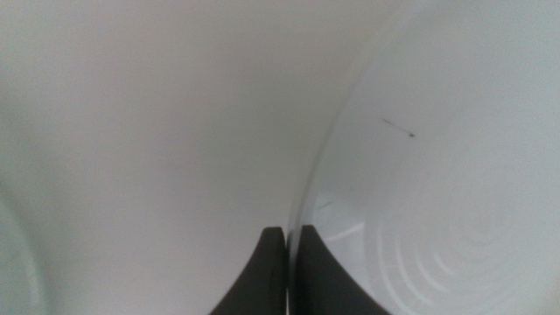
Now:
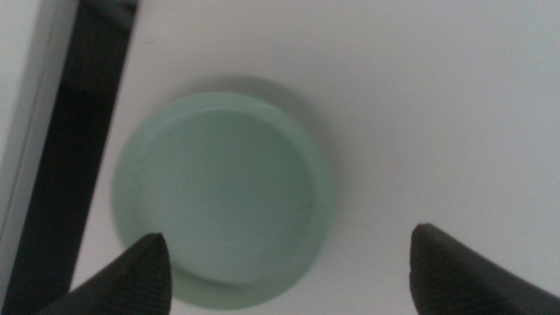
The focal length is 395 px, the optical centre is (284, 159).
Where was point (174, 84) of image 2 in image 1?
out of view
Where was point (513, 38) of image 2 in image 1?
out of view
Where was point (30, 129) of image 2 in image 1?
out of view
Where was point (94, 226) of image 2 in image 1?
out of view
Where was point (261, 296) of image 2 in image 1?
out of view
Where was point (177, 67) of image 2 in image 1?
out of view
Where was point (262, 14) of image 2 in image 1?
out of view
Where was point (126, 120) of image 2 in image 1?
out of view
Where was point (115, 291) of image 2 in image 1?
on the gripper
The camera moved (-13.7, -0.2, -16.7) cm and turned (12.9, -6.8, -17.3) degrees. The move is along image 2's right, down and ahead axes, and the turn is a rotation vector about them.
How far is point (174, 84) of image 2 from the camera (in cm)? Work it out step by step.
Match in image 1: out of view, so can't triangulate
Depth ≈ 35.5 cm
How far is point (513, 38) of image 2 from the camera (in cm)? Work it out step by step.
Match in image 1: out of view, so can't triangulate
Depth ≈ 35.3 cm
